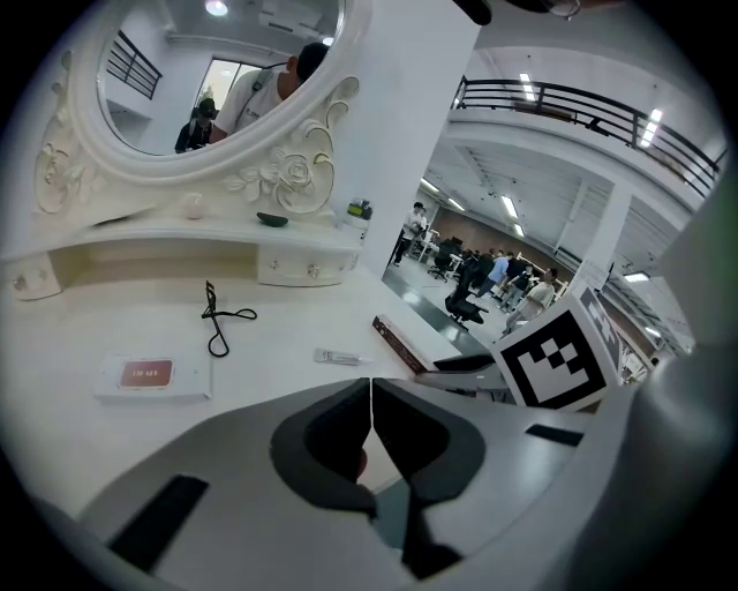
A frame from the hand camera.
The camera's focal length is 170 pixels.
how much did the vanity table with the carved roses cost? i can't tell what it cost from the photo.
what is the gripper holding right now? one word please nothing
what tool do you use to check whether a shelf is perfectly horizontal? a spirit level
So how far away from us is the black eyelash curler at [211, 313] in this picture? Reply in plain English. Close to 17 cm.
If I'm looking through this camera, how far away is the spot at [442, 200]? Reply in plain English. It's roughly 390 cm from the lens.
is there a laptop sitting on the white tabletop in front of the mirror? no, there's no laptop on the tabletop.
